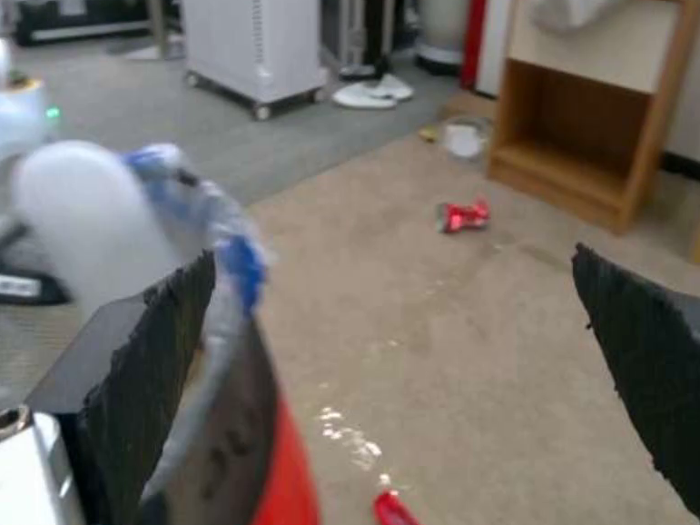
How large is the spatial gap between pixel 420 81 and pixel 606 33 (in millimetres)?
1150

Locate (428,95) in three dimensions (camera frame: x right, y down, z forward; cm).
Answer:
(34.8, -55.1, 195.8)

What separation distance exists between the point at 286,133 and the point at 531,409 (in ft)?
3.798

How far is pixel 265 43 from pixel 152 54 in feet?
3.514

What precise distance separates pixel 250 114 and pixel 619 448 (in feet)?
4.828

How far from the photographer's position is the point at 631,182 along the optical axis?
3.515ft

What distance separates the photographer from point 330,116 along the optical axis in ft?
5.680

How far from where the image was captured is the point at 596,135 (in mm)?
1361

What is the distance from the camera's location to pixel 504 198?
1259mm

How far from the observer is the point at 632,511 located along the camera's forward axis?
0.597 m

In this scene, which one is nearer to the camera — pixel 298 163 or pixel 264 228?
pixel 264 228

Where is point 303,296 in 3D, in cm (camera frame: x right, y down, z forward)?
(-9.6, 5.3, 92.5)

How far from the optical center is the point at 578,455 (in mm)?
662

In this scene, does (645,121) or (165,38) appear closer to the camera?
(645,121)

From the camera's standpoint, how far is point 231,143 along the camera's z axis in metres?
1.523

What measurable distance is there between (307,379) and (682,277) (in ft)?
2.885

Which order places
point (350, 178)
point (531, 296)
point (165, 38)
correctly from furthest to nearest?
point (165, 38), point (350, 178), point (531, 296)

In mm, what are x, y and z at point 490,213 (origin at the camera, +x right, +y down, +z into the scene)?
(381, -99, 1197)

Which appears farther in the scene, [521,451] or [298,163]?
[298,163]

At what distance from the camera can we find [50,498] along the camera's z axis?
6.2 centimetres

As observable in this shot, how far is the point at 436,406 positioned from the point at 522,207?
2.197 ft

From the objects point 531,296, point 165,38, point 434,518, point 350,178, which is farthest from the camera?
point 165,38

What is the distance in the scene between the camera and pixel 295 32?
5.485 ft
